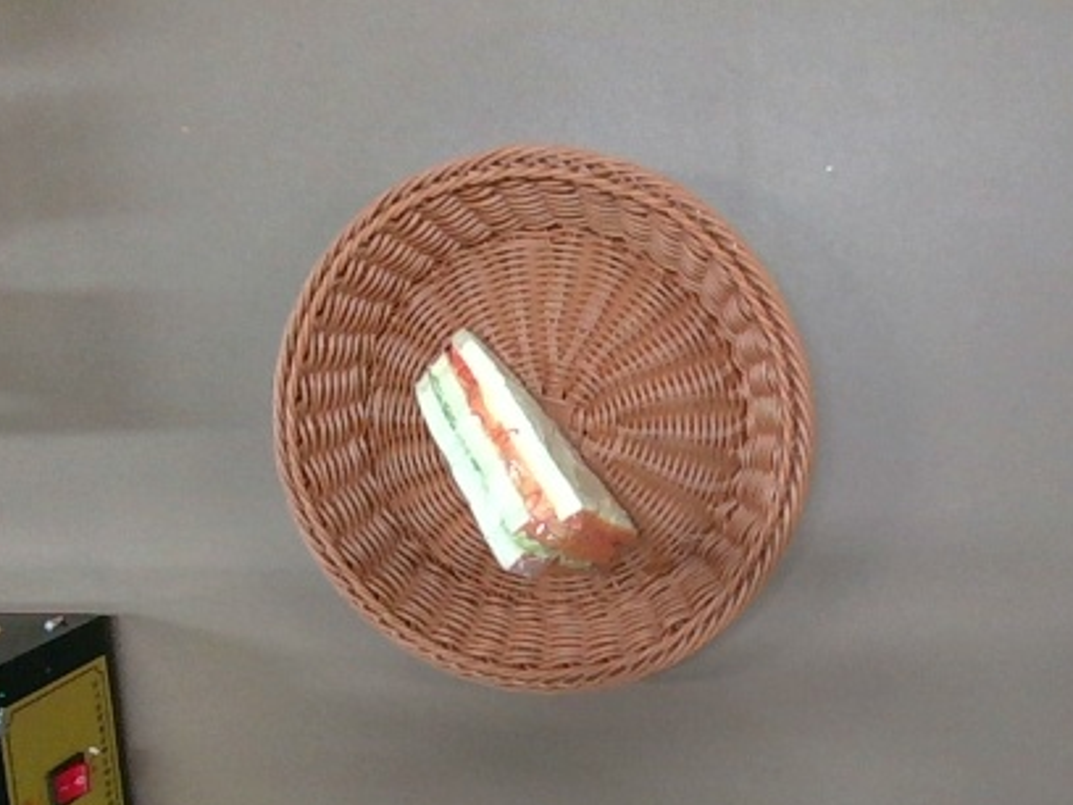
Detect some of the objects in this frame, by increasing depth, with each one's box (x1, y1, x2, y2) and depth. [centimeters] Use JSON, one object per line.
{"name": "wrapped sandwich", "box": [416, 331, 636, 573], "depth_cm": 49.3}
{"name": "brown wicker basket", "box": [274, 147, 813, 692], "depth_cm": 58.1}

